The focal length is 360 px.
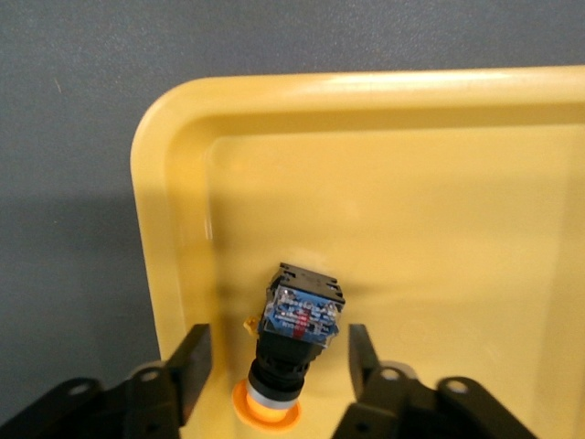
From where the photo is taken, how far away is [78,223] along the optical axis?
18.6cm

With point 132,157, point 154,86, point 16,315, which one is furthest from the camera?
point 16,315

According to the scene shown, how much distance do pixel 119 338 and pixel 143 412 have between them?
0.13 metres

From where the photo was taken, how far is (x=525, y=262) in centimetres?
19.5

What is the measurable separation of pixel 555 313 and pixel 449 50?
6.28 inches

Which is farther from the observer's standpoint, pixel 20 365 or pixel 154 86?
pixel 20 365

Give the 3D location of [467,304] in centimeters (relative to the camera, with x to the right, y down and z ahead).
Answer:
(9.8, 4.7, 20.0)

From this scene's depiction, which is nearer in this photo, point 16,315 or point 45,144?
point 45,144

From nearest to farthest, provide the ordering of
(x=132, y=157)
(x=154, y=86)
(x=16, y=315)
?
1. (x=132, y=157)
2. (x=154, y=86)
3. (x=16, y=315)

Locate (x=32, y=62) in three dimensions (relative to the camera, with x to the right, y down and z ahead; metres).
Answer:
(-0.124, -0.075, 0.165)

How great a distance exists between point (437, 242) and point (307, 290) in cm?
7.7

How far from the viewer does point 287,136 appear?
0.17 m

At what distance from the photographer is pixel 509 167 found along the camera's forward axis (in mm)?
181

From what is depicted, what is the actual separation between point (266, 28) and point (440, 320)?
180mm

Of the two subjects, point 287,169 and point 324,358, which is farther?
point 324,358

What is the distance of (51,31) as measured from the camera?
16.2cm

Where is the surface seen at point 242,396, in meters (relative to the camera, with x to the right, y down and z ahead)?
(-0.028, 0.092, 0.184)

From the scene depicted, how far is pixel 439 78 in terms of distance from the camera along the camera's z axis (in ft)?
0.47

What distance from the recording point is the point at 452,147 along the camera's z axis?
178 mm

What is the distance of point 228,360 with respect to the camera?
0.668ft

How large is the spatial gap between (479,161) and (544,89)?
43mm

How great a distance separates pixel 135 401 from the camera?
10.0cm
